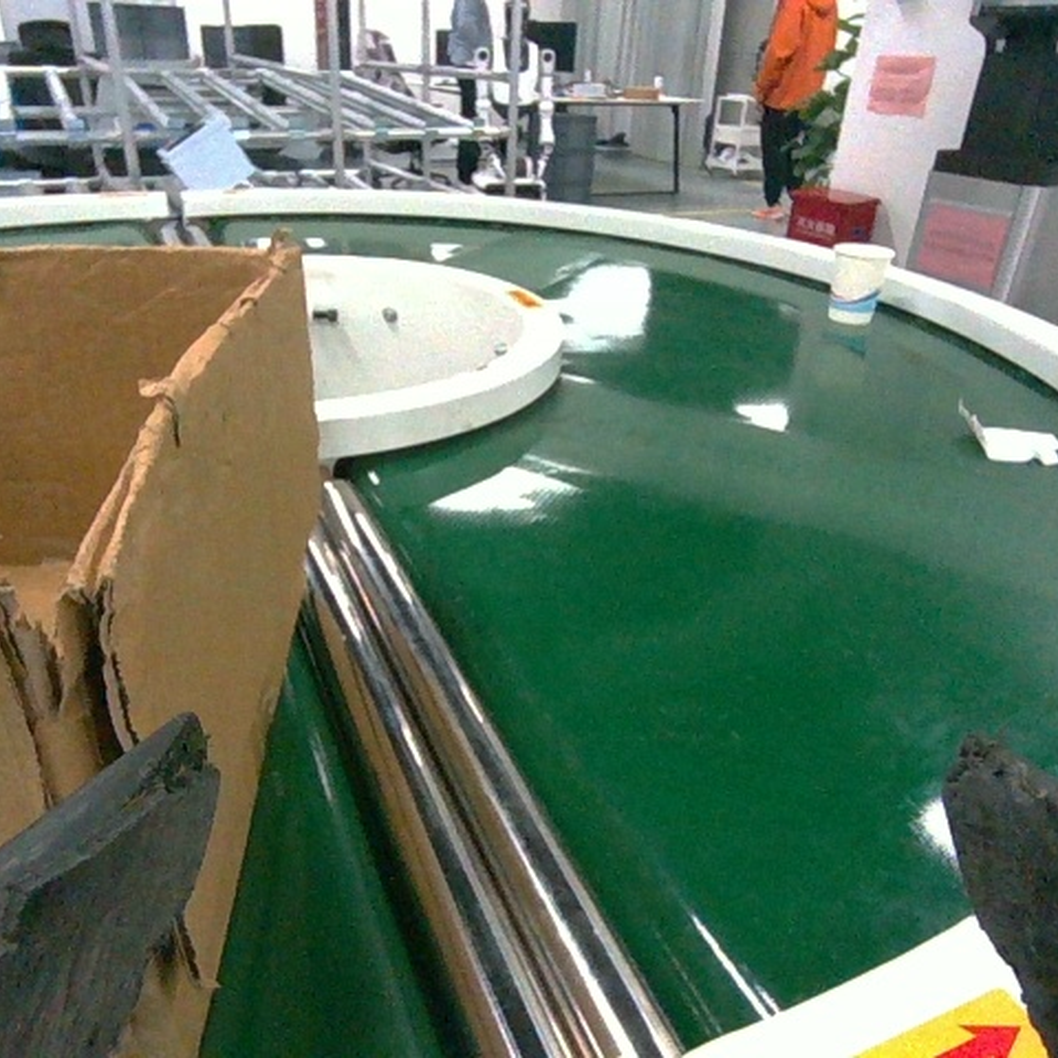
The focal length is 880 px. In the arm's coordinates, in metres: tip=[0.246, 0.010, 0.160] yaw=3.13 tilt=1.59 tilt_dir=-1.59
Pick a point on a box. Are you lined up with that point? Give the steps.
Box: at (199, 510)
Going straight down, the gripper lands: below the picture
Gap right in the picture: about -0.098 m
Gap up in the picture: about 0.152 m
Picture right, in the arm's axes = (cos(yaw), sin(yaw)) = (cos(3.13), sin(3.13)) = (-1.000, 0.012)
Picture up, in the arm's axes = (-sin(yaw), cos(yaw)) = (-0.012, -1.000)
Move = gap right * picture right + gap up * picture up = -0.098 * (-1.000, 0.012) + 0.152 * (-0.012, -1.000) = (0.096, -0.153) m
Goal = tip + move = (0.246, 0.010) + (0.096, -0.153) = (0.342, -0.143) m
Length of the move = sqrt(0.096^2 + (-0.153)^2) = 0.181 m
Lined up (within 0.02 m)? 0.181 >= 0.02, so no
